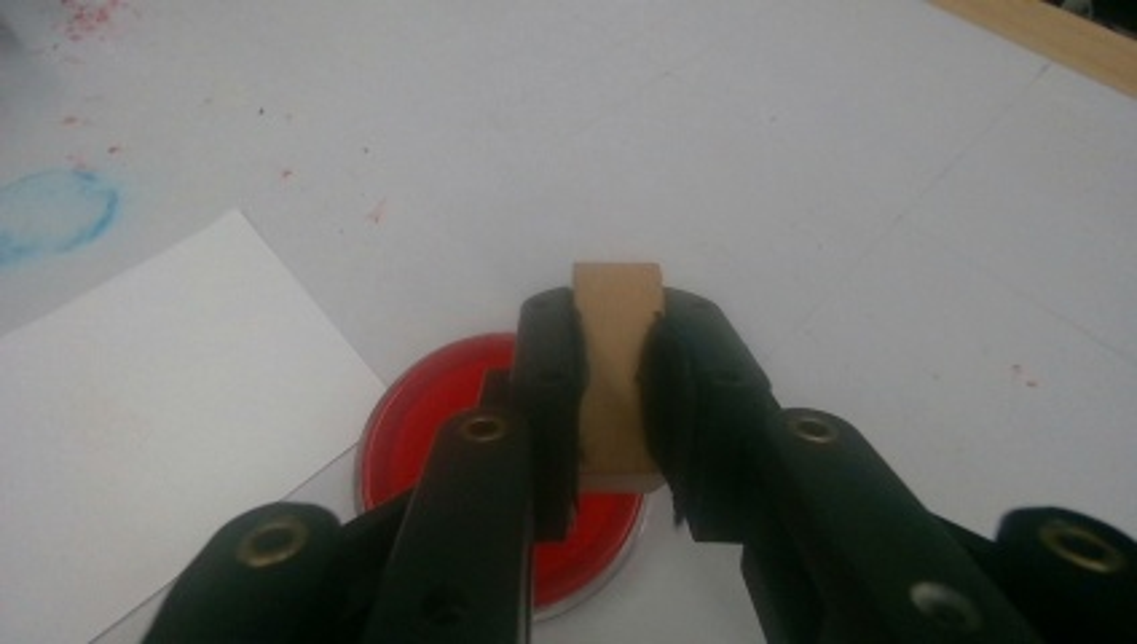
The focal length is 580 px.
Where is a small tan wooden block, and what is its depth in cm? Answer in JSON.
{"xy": [618, 296], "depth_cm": 10.2}
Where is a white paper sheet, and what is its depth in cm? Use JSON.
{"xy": [162, 390], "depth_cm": 17.8}
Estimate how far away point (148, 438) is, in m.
0.169
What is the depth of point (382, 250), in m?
0.208
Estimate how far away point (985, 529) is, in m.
0.164
